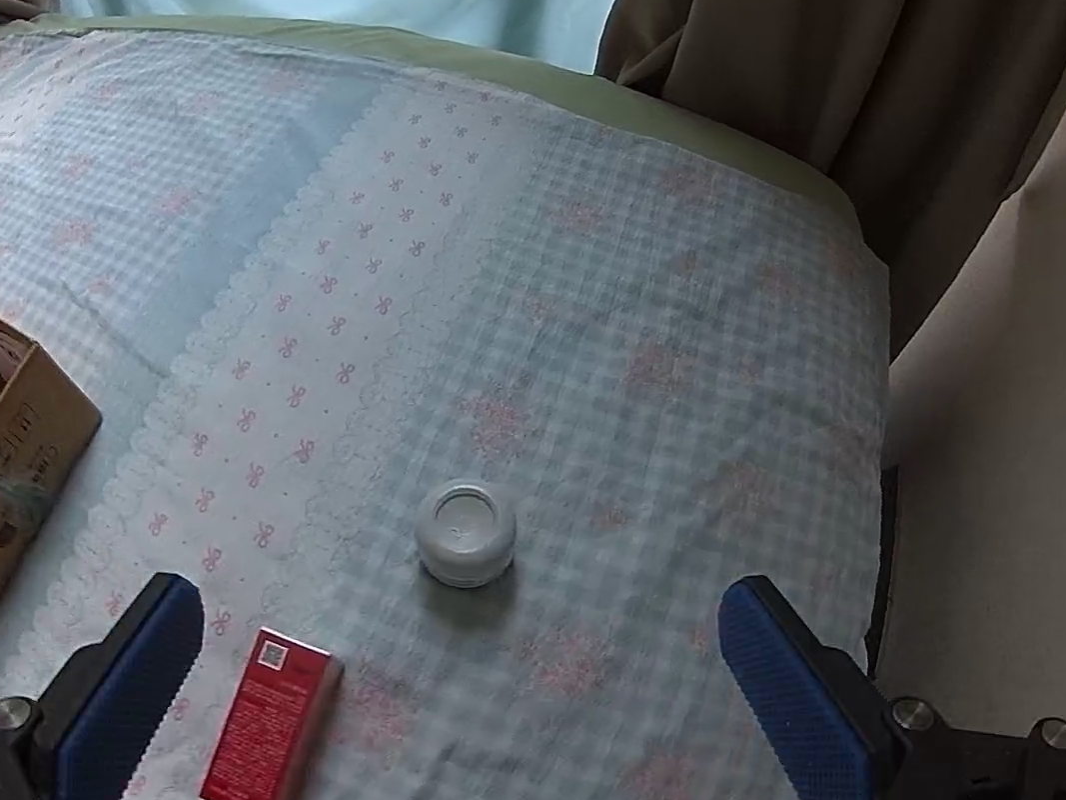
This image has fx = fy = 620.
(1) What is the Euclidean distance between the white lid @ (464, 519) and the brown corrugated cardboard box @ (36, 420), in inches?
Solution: 11.0
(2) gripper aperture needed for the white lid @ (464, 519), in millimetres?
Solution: 52
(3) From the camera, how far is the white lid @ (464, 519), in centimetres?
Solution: 31.9
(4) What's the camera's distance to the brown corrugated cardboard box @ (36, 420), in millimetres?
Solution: 327
